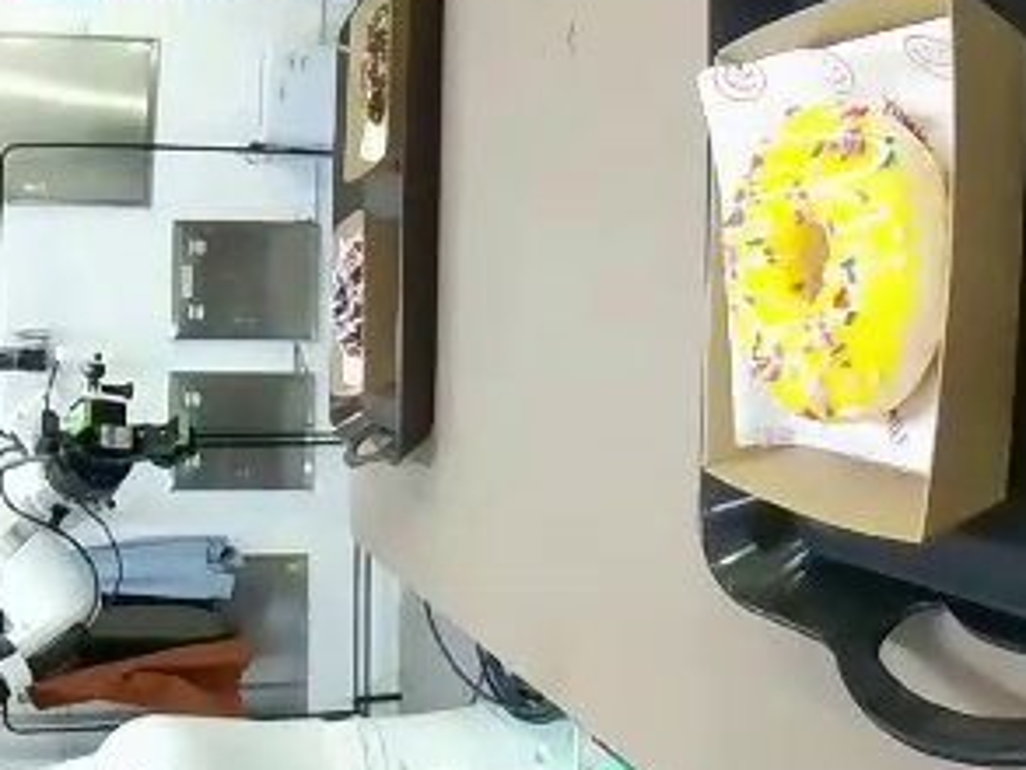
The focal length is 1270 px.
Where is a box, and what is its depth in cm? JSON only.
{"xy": [856, 495], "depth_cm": 34.1}
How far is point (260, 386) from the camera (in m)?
4.080
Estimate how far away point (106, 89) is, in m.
3.818
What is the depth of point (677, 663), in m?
0.521
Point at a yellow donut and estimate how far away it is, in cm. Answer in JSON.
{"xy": [831, 232], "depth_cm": 34.2}
